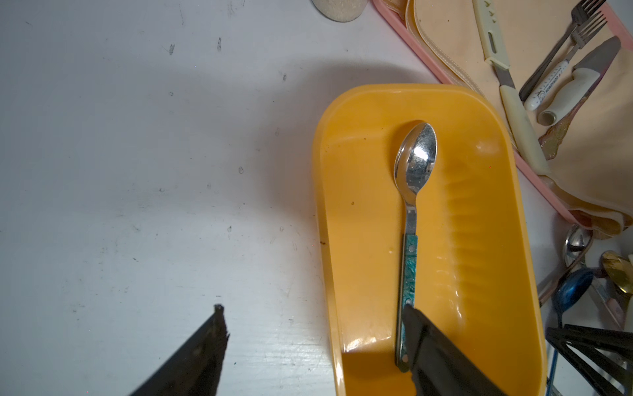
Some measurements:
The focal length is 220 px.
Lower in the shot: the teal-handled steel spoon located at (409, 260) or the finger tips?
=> In the shot, the finger tips appear lower than the teal-handled steel spoon located at (409, 260).
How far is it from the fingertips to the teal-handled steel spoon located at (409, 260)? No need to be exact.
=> Close to 6in.
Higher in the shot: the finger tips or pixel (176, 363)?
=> The finger tips are higher in the shot.
